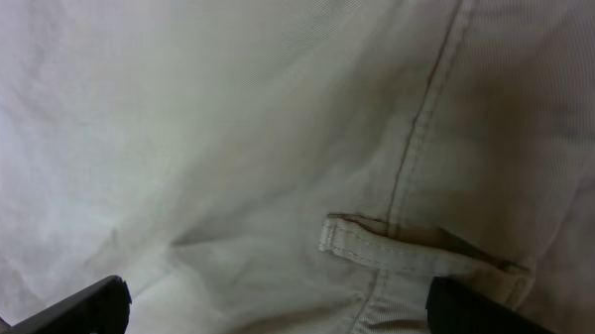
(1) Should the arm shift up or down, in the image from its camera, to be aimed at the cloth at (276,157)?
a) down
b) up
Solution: b
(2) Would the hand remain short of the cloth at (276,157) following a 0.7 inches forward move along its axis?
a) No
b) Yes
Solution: b
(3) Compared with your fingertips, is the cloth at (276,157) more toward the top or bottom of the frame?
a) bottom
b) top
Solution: b
